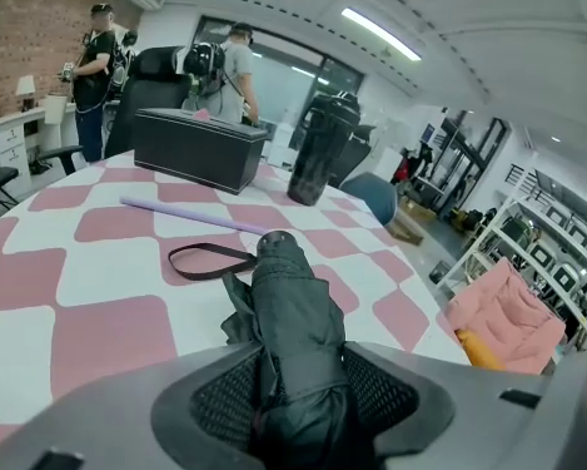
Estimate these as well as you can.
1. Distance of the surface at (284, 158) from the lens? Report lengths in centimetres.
390
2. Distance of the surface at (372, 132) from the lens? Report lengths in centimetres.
363
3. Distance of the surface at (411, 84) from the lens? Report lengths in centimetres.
328
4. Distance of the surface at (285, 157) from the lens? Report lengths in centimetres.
389
